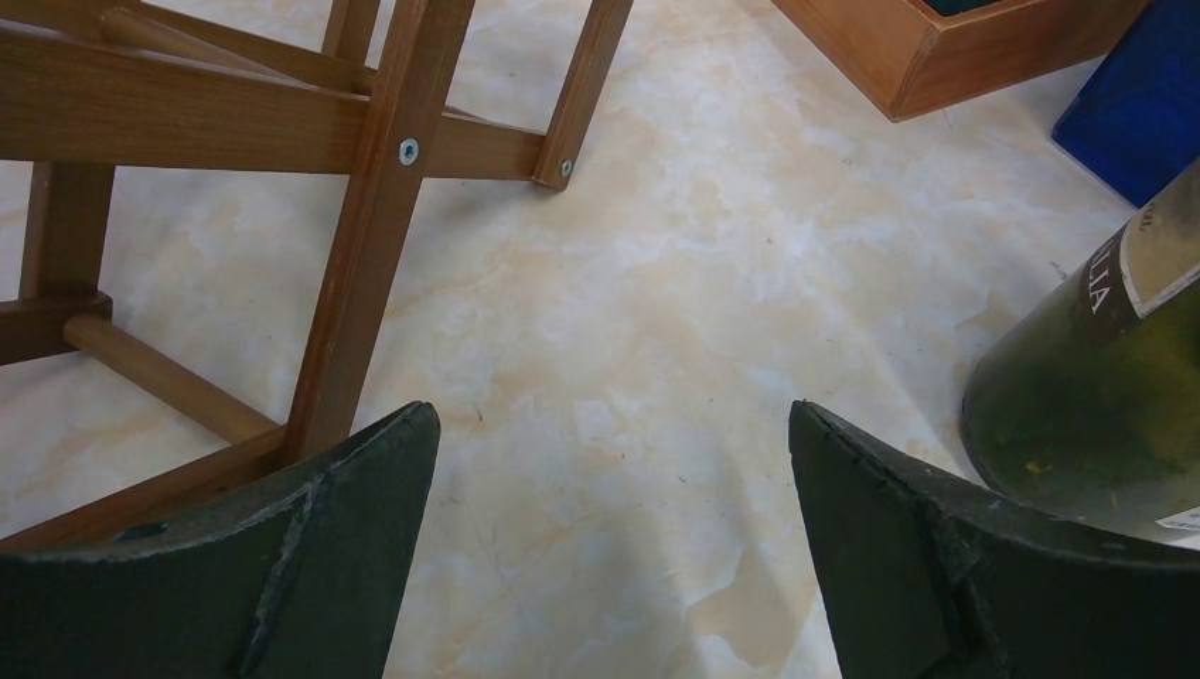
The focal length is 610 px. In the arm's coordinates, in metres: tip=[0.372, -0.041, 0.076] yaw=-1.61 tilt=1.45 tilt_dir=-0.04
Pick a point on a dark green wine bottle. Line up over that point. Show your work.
Dark green wine bottle: pixel (1081, 402)
Going straight down, the gripper lands at: (618, 501)
Error right in the image ≈ 0.121 m
Error up in the image ≈ 0.006 m
Image right, in the arm's axes = (cos(yaw), sin(yaw)) = (cos(-1.61), sin(-1.61)) = (-0.039, -0.999)
Image up, in the arm's axes = (-sin(yaw), cos(yaw)) = (0.999, -0.039)
Move = error right × image right + error up × image up = 0.121 × (-0.039, -0.999) + 0.006 × (0.999, -0.039) = (0.001, -0.121) m
New position = tip + move = (0.372, -0.041) + (0.001, -0.121) = (0.373, -0.162) m
Length of the move = √(0.001² + (-0.121)²) = 0.121 m
Lined up already (within 0.02 m)? 0.121 ≥ 0.02, so no
